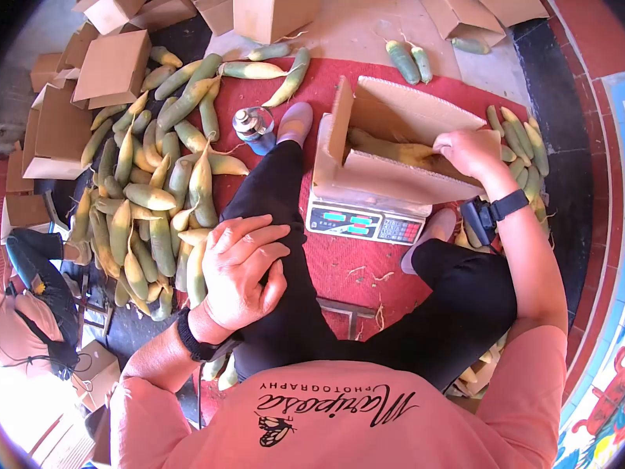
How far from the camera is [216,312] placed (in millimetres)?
244

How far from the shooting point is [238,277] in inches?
8.57

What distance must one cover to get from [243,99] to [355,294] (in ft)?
2.345

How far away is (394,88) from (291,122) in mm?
340

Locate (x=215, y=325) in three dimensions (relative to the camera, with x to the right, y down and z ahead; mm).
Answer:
(-114, 105, 247)

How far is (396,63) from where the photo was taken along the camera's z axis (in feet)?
1.934

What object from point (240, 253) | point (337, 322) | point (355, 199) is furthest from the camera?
point (337, 322)

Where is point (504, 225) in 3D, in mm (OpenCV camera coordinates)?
(247, -12, 237)

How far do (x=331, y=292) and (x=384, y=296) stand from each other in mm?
172

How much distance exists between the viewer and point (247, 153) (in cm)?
62.3

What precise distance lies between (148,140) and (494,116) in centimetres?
122.1

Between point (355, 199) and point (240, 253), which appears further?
point (355, 199)

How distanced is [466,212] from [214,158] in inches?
24.78

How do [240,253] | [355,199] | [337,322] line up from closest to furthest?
[240,253] < [355,199] < [337,322]

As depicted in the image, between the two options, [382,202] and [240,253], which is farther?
[382,202]

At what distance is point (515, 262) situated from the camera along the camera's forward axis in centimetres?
22.1

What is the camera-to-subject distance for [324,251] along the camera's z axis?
0.711m

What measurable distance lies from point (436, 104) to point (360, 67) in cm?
44.0

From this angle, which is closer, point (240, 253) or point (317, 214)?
point (240, 253)

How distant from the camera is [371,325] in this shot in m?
0.738

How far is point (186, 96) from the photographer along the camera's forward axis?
1.816 ft

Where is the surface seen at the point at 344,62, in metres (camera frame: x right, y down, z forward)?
(0.096, -0.552, 0.623)

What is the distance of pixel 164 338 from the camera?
250 mm
